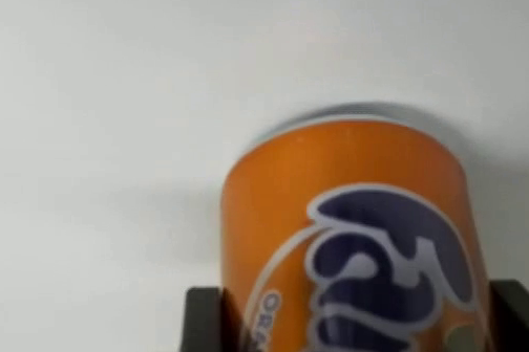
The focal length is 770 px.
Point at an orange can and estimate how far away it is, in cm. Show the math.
Position in the image: (342, 158)
Edge pixels: (237, 334), (488, 289)
Apparent span = sqrt((488 - 237)^2 + (334 - 289)^2) = 255 px
Physical span ≈ 4.9 cm
Distance = focal length * physical span / apparent span = 770 * 4.9 / 255 = 14.8 cm
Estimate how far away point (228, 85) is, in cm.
16.7
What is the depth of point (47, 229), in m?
0.213
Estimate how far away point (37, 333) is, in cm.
26.3
